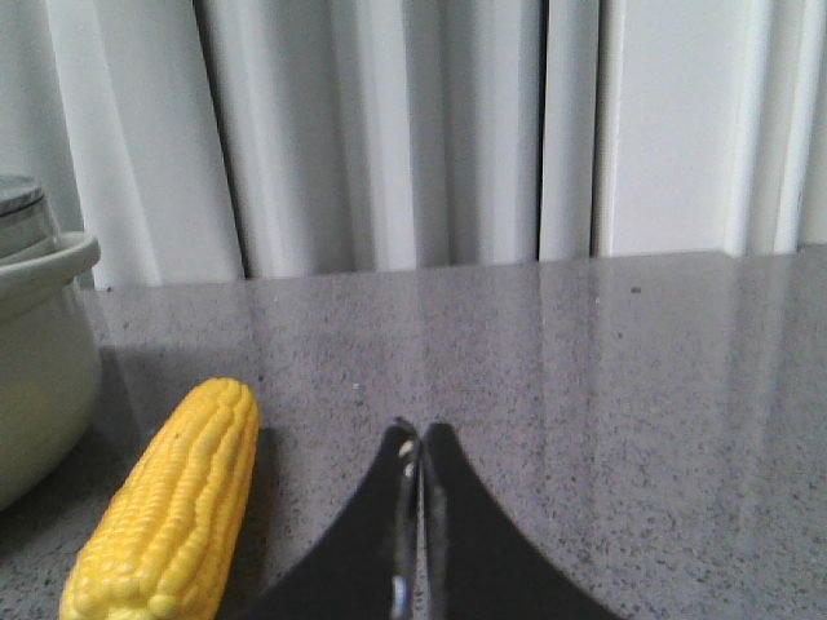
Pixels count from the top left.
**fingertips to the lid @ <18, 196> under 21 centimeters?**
no

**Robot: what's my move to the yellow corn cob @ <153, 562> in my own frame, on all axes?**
8.3 centimeters to the left, 7.7 centimeters down, 6.1 centimeters forward

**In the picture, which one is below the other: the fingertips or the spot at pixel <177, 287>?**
the fingertips

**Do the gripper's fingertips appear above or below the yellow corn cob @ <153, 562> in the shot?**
above

